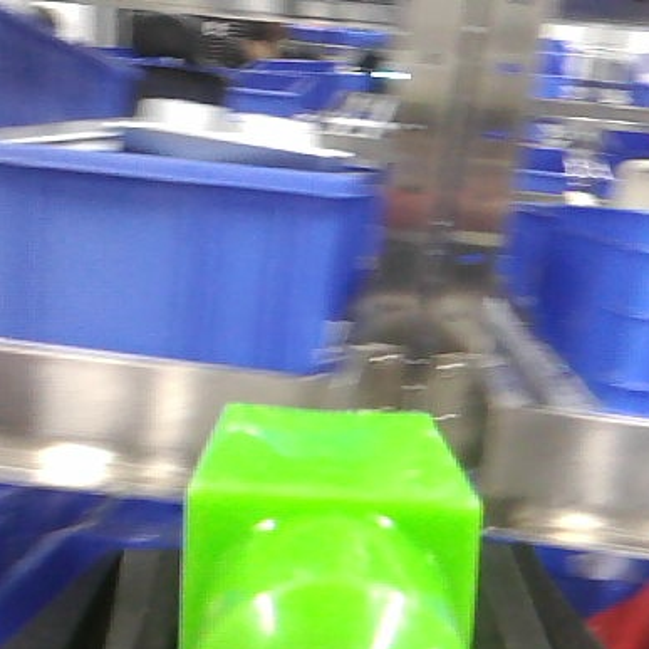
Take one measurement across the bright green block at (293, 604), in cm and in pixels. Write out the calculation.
True size ≈ 3.2 cm
Edges: (180, 604), (475, 604)
Size in the image = 475 - 180 = 295 px
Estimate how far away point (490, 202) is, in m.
0.64
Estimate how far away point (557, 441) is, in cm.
60.8
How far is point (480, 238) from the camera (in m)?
0.64
